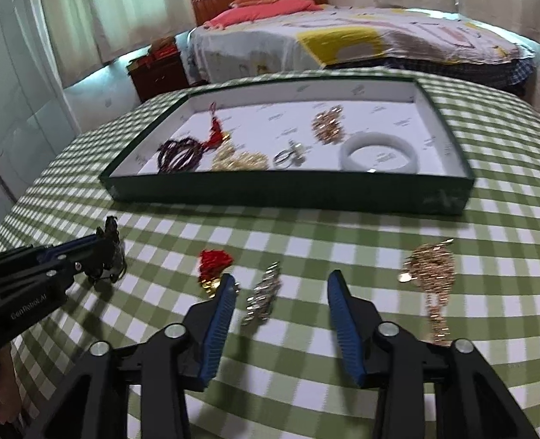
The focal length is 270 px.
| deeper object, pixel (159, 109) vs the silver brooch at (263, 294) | pixel (159, 109) |
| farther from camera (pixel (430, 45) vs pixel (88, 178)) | pixel (430, 45) |
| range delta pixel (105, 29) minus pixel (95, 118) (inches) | -22 |
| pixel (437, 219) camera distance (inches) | 6 |
